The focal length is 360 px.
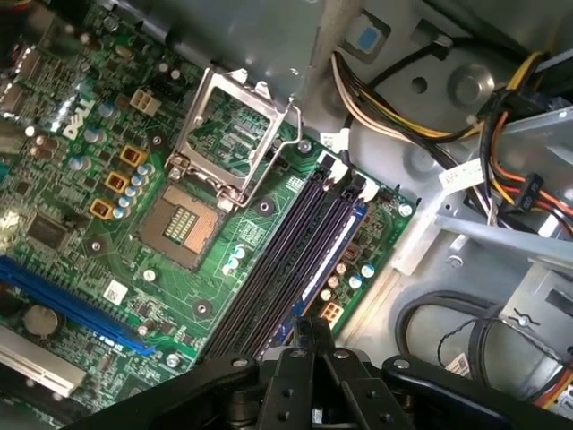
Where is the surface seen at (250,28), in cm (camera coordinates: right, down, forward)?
(-1.3, -6.9, 12.7)

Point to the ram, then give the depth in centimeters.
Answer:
(332, 255), 19.0 centimeters

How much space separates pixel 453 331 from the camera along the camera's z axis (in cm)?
24.0

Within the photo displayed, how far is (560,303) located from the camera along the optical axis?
18.0 cm

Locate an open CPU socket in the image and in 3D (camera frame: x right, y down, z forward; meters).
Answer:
(183, 225), at (-0.063, 0.004, 0.215)

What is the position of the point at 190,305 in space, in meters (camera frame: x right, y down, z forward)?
(-0.061, 0.054, 0.221)

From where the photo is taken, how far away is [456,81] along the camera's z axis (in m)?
0.219

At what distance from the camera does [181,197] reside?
0.210 meters

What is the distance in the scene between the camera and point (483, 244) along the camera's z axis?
0.734ft

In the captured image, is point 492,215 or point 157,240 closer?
point 492,215

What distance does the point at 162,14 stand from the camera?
7.34 inches

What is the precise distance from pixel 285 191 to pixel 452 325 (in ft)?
0.483

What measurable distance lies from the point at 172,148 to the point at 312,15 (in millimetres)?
142

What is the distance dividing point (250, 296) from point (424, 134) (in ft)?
0.471

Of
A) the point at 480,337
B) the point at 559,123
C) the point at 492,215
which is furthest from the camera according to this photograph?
the point at 480,337

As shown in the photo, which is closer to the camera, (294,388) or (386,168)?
(294,388)

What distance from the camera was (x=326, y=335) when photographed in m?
0.133

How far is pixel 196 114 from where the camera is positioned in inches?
7.53

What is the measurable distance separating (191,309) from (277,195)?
9.0 cm
